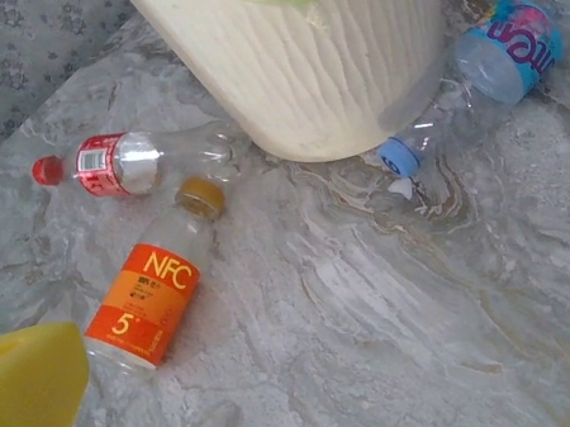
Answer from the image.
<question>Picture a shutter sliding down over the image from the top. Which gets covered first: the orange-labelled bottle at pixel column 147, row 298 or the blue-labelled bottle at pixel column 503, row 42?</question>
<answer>the blue-labelled bottle</answer>
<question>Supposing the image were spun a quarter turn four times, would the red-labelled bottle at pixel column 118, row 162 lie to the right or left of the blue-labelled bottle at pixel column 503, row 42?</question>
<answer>left</answer>
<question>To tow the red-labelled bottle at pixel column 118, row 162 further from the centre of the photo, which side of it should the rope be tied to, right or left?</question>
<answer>left</answer>
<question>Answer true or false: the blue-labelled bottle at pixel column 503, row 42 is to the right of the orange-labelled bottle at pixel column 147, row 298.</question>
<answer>true</answer>
